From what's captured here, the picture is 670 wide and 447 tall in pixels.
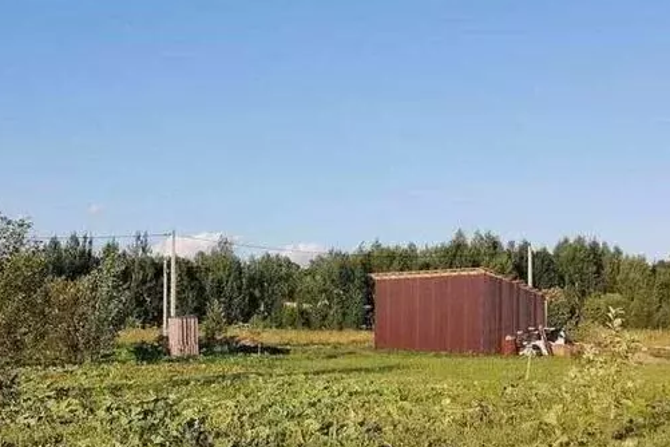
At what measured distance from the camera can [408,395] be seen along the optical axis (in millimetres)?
15633

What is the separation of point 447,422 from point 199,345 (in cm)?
2380

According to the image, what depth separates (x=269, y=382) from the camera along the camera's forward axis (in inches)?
721

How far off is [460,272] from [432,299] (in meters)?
1.70

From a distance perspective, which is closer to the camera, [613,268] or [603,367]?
[603,367]

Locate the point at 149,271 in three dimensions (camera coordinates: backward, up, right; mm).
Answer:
(-62766, -3196, -12467)

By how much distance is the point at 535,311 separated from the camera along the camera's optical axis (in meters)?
43.4

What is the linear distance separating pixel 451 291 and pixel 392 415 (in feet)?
85.7

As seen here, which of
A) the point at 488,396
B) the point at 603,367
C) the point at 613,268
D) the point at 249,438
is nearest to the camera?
the point at 249,438

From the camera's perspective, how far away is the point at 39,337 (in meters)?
13.3

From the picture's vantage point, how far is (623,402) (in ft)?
41.6

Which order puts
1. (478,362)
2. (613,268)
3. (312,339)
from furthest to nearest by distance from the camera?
1. (613,268)
2. (312,339)
3. (478,362)

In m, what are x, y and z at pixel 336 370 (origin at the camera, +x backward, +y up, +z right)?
(-24.33, -3.77, 0.03)

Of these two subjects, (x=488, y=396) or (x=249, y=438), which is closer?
(x=249, y=438)

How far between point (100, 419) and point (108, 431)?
1.20m

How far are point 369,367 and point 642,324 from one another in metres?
45.6

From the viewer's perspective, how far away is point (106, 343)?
28.4m

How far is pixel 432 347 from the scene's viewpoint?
126 ft

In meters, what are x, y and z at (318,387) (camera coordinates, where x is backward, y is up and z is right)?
(-16.91, -2.94, -0.29)

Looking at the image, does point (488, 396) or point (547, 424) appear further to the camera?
point (488, 396)

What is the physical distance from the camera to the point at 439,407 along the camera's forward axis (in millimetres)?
13413

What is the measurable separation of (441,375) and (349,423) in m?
11.1

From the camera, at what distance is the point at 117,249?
58.4 m
